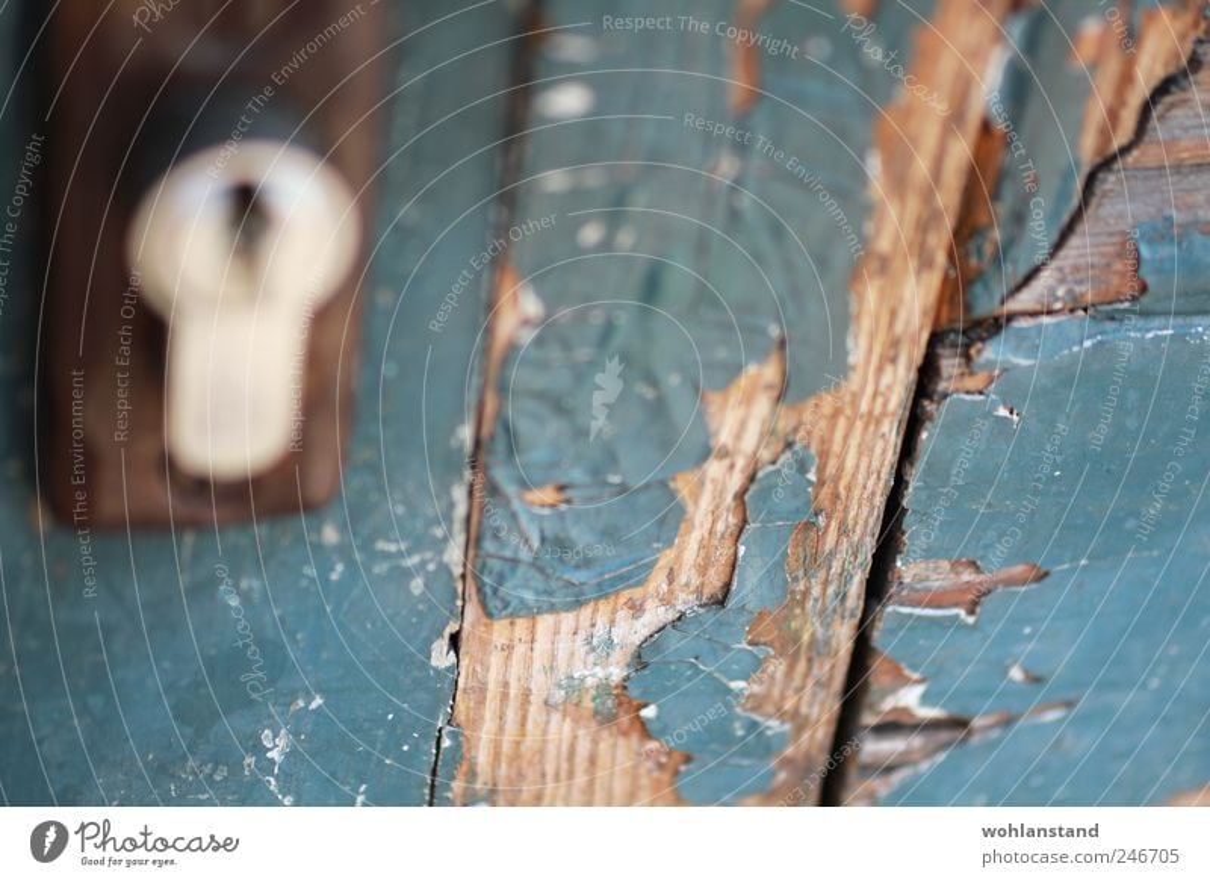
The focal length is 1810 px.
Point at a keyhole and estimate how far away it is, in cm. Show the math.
Location: (248, 230)
Edge pixels: (245, 182), (251, 295)
Size in the image = √((251 − 245)² + (295 − 182)²) = 113 px
Physical size ≈ 1.1 cm
Depth = focal length × physical size / size in the image = 1810 × 1.1 / 113 = 17.6 cm
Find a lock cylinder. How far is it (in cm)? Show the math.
Location: (241, 292)
Edge pixels: (220, 480), (259, 138)
Size in the image = √((259 − 220)² + (480 − 138)²) = 344 px
Physical size ≈ 3.2 cm
Depth = focal length × physical size / size in the image = 1810 × 3.2 / 344 = 16.8 cm
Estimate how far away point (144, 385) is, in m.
0.170
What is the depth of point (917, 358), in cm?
18.6
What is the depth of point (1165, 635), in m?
0.211
